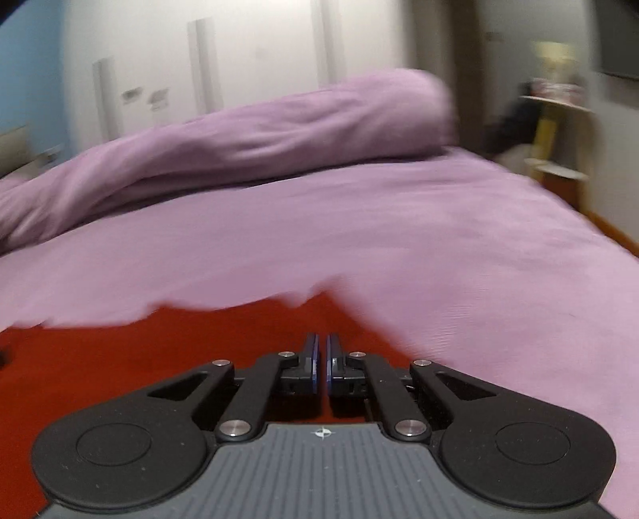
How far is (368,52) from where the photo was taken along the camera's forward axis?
4.736 ft

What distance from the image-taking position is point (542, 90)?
1.064 meters

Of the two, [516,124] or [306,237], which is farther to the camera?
[516,124]

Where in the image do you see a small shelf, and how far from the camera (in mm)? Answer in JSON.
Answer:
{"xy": [559, 132], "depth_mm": 1298}

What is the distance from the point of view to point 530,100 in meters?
1.237

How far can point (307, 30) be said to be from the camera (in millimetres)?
1362

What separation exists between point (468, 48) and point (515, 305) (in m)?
3.301

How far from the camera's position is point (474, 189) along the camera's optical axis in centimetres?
37.9

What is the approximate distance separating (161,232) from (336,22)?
5.770 ft

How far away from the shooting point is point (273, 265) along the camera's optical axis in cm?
27.0

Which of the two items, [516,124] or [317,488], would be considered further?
[516,124]

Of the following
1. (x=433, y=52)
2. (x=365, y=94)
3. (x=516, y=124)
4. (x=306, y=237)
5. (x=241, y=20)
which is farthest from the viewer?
(x=433, y=52)

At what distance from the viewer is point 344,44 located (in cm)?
141.6

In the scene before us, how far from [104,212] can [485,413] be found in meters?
0.786

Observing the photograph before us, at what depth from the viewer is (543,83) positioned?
1.051 meters

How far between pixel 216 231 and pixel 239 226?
30mm

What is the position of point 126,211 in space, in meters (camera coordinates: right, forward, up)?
(-0.438, 0.548, 0.132)

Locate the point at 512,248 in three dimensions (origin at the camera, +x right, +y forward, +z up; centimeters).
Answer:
(17.7, 23.8, 2.1)
